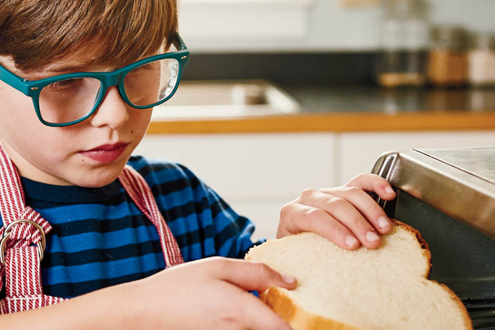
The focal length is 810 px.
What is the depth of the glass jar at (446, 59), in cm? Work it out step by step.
Edge pixels: (450, 25), (445, 86)
Actual size: about 19.8 cm
Apparent size = sqrt((450 - 445)^2 + (86 - 25)^2) = 61 px
Distance from the camera = focal length * actual size / apparent size = 810 * 19.8 / 61 = 262.9 cm
